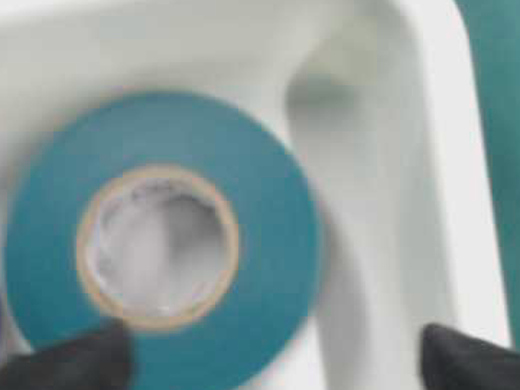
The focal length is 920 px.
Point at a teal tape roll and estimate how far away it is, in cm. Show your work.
Location: (195, 146)
Edges: (34, 166), (296, 327)
Size in pixels = sqrt((296 - 34)**2 + (327 - 166)**2) = 308 px
Real size ~ 6.7 cm
Depth = focal length * real size / size in pixels = 920 * 6.7 / 308 = 20.0 cm
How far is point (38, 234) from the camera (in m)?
0.20
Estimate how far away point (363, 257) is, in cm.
20.9
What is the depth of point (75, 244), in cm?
20.0
